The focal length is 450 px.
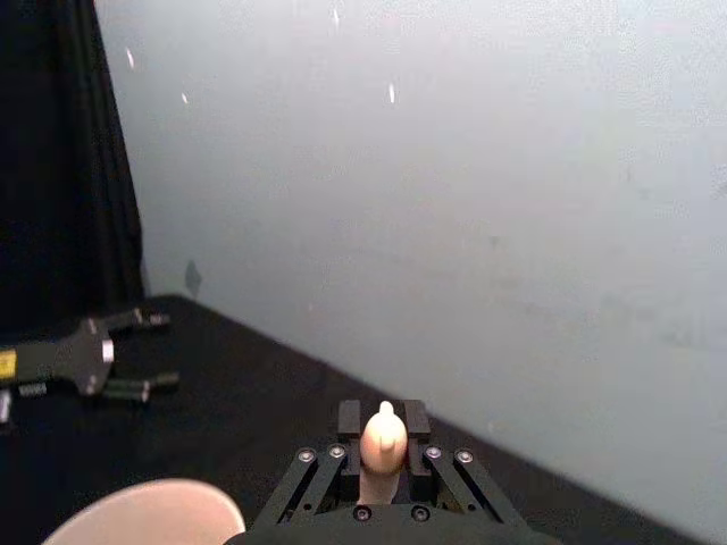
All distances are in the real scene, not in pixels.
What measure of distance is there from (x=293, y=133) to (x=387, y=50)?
173 mm

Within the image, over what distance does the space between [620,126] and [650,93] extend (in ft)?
0.09

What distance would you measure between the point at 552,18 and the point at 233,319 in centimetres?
63.8

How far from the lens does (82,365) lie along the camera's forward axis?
0.38m

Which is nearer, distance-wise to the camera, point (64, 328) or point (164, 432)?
point (164, 432)

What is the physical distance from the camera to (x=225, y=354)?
0.66m

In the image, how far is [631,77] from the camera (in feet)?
1.07

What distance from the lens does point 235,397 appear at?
0.56m

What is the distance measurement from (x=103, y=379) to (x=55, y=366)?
43mm

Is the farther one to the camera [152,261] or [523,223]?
[152,261]

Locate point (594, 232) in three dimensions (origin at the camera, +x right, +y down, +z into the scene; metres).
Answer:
(0.194, -0.034, 0.370)

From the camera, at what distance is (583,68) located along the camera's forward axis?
13.65 inches

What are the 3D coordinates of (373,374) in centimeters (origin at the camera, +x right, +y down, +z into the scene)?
(1.5, 13.3, 58.9)

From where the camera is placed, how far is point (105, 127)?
883 millimetres

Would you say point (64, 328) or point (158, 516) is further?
point (64, 328)

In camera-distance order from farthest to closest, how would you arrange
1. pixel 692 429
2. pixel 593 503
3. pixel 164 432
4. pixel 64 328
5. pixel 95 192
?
pixel 95 192 → pixel 64 328 → pixel 164 432 → pixel 593 503 → pixel 692 429

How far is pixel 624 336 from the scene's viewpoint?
0.37 m

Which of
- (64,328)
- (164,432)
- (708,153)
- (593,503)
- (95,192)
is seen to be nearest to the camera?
(708,153)

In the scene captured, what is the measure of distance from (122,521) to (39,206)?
0.78 meters

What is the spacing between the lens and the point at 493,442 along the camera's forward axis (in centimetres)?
48.7

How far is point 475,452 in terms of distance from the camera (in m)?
0.46

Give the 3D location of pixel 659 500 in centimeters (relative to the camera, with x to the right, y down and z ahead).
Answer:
(25.8, 19.8, 38.5)

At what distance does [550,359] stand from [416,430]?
321 millimetres
